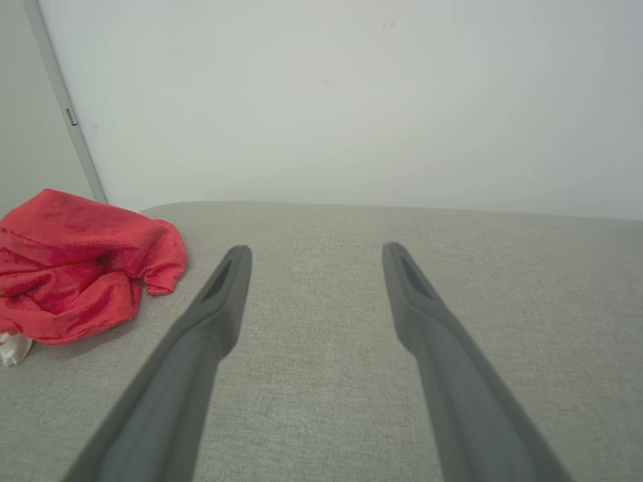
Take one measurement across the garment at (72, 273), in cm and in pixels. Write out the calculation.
Physical size ≈ 12.4 cm
Endpoints: (41, 191), (95, 334)
Size in pixels = √((95 - 41)² + (334 - 191)²) = 153 px
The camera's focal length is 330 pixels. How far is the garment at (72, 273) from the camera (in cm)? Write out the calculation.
Distance = focal length · physical size / size in pixels = 330 · 12.4 / 153 = 26.7 cm
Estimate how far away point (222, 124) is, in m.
0.660
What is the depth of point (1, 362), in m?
0.250
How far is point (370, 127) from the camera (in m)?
0.622
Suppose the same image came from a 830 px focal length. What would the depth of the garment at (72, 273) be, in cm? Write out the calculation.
Distance = focal length · physical size / size in pixels = 830 · 12.4 / 153 = 67.3 cm
